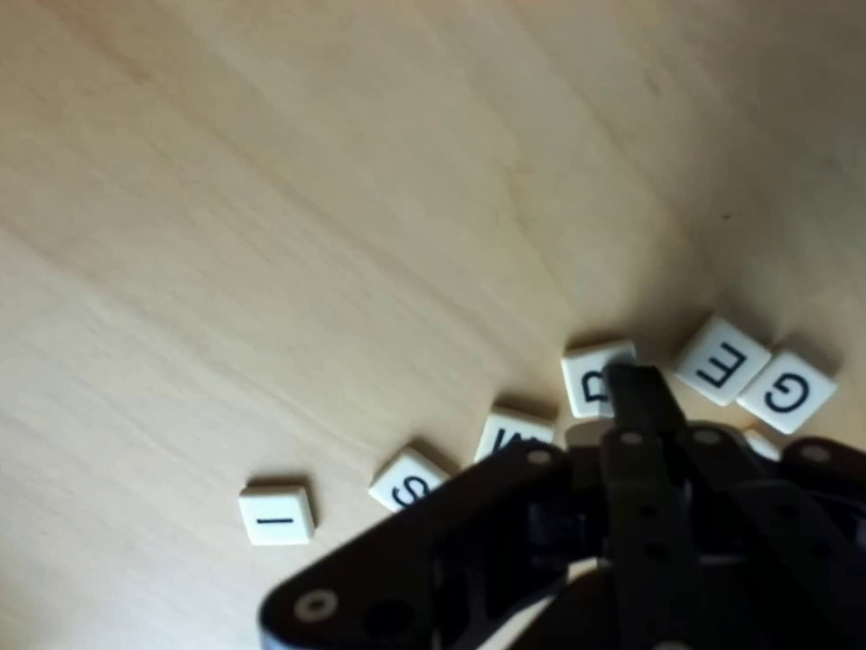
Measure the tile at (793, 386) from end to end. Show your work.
Physical span: about 1.8 cm
Opposite edges: (763, 420), (811, 366)
Span in pixels = sqrt((811 - 763)^2 + (420 - 366)^2) = 72 px
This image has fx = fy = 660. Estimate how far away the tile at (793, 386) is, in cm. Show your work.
Distance from the camera = focal length * physical span / span in pixels = 660 * 1.8 / 72 = 16.5 cm
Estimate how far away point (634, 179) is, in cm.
15.2
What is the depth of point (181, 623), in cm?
21.5
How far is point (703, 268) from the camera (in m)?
0.160
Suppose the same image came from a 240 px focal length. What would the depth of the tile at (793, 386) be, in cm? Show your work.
Distance from the camera = focal length * physical span / span in pixels = 240 * 1.8 / 72 = 6.0 cm
